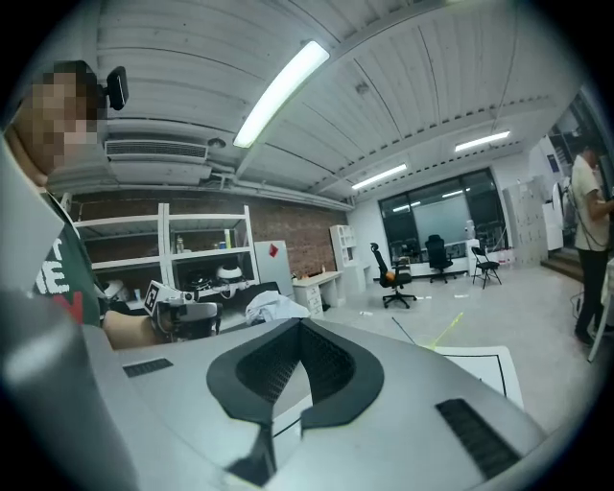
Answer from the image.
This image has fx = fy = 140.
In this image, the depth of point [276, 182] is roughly 2953 millimetres.
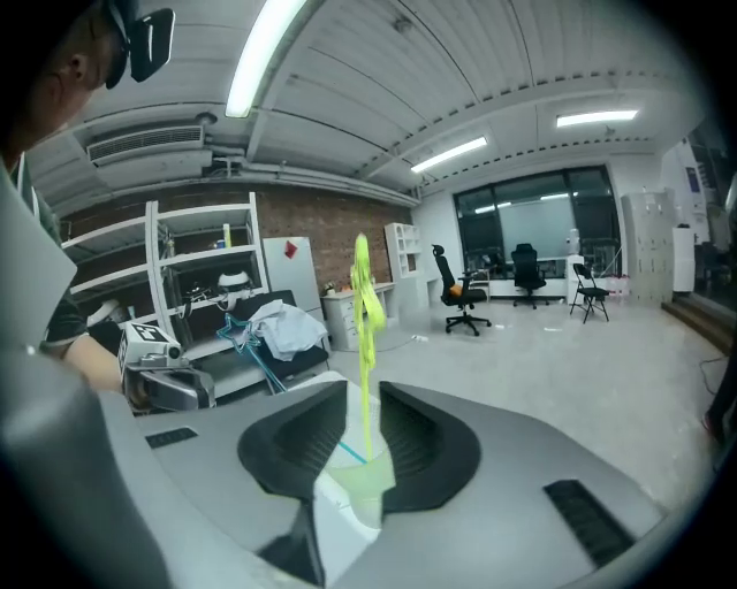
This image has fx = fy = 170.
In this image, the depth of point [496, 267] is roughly 3306 millimetres.
